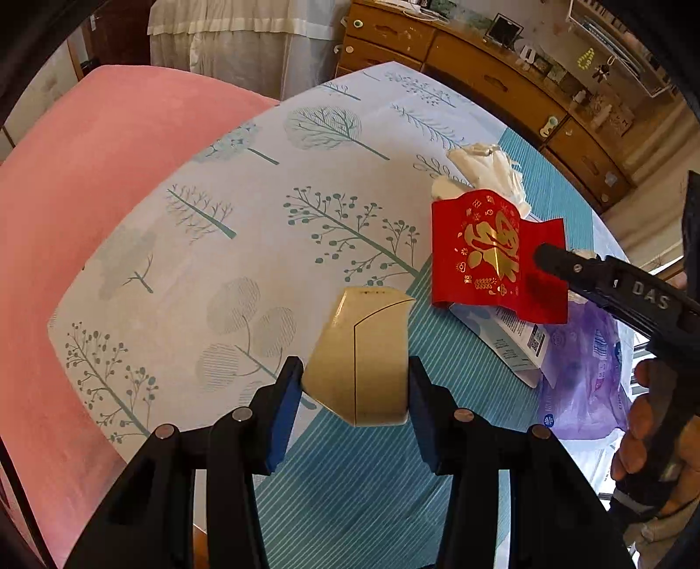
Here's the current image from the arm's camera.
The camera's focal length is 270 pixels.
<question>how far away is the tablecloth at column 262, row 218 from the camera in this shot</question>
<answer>That's 19.8 cm.</answer>
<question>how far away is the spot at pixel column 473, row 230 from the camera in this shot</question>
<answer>That's 17.2 cm.</answer>
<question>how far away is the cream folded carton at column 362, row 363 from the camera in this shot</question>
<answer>That's 10.4 cm.</answer>
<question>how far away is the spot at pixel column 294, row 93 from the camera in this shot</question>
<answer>That's 91.1 cm.</answer>
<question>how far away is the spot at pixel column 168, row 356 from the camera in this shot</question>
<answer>That's 15.2 cm.</answer>
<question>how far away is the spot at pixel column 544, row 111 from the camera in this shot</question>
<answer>That's 51.8 cm.</answer>
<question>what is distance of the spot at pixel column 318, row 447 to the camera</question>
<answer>Maybe 15.3 cm.</answer>
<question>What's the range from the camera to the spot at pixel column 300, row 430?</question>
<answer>Maybe 15.5 cm.</answer>
